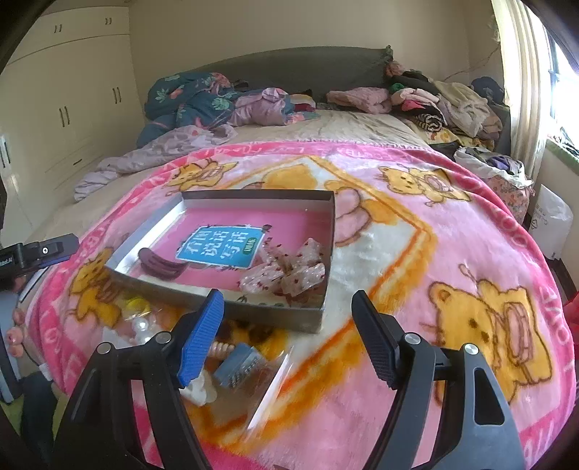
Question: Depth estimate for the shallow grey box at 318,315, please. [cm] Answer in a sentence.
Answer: From where the picture was taken, the shallow grey box at 318,315 is about 18.0 cm away.

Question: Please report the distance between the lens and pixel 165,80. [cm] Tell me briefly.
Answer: Measured from the camera, pixel 165,80 is 104.9 cm away.

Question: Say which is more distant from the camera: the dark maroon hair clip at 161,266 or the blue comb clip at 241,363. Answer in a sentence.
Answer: As for the dark maroon hair clip at 161,266 and the blue comb clip at 241,363, the farther away is the dark maroon hair clip.

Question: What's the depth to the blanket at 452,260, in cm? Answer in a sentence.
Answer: From where the picture was taken, the blanket at 452,260 is about 24.6 cm away.

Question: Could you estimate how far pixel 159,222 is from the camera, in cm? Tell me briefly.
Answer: In camera coordinates, pixel 159,222 has a depth of 35.7 cm.

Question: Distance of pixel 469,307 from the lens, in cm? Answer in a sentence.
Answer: Seen from the camera, pixel 469,307 lies at a depth of 18.5 cm.

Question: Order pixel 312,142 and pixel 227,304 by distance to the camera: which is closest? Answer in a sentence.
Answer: Comparing pixel 312,142 with pixel 227,304, the nearer to the camera is pixel 227,304.

